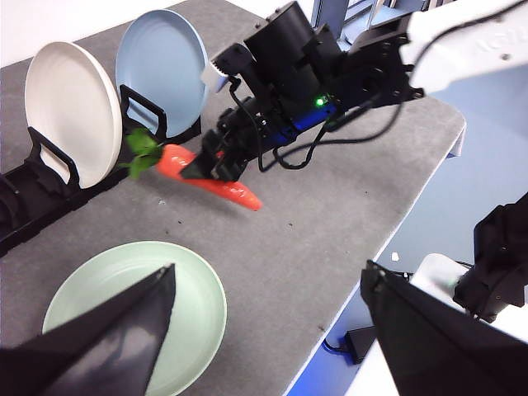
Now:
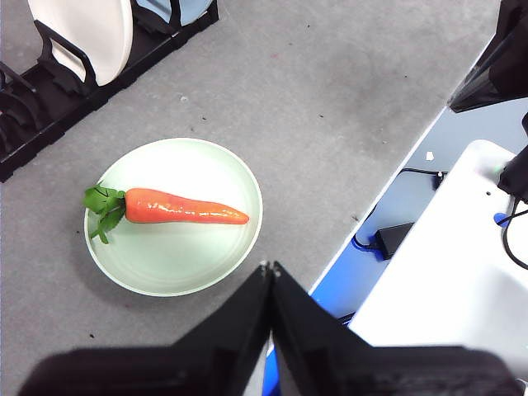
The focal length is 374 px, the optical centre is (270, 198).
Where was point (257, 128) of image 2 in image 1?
[230, 233]
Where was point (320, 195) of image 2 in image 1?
[287, 303]
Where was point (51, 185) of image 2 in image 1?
[17, 284]
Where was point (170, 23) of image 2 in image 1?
[156, 135]
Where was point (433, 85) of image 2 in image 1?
[391, 201]
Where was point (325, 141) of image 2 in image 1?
[293, 248]
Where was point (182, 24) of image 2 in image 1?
[168, 136]
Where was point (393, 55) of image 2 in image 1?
[355, 173]
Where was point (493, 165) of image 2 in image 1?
[448, 279]
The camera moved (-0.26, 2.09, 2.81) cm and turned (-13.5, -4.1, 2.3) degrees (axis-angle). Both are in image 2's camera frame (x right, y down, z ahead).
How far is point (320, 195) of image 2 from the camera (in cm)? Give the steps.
Match in image 1: (287, 303)
Lens distortion: small
Corrected for the turn = (287, 303) rotated by (13.5, 4.1, -2.3) degrees = (315, 211)
Disparity in y = 211 − 195 = 16 px
Pixels from centre = 211 − 198 = 13 px
Depth = (focal length × move down − pixels from centre × move ahead) ÷ disparity = (374 × 2.09 − 13 × 2.81) ÷ 16 = (781.66 − 36.53) ÷ 16 = 745.13 ÷ 16 = 46.6 cm
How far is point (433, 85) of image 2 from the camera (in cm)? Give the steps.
Match in image 1: (391, 201)
Lens distortion: small
Corrected for the turn = (391, 201) rotated by (13.5, 4.1, -2.3) degrees = (424, 104)
Disparity in y = 104 − 85 = 19 px
Pixels from centre = 104 − 198 = -94 px
Depth = (focal length × move down − pixels from centre × move ahead) ÷ disparity = (374 × 2.09 − (-94) × 2.81) ÷ 19 = (781.66 − (-264.14)) ÷ 19 = 1045.8 ÷ 19 = 55.0 cm
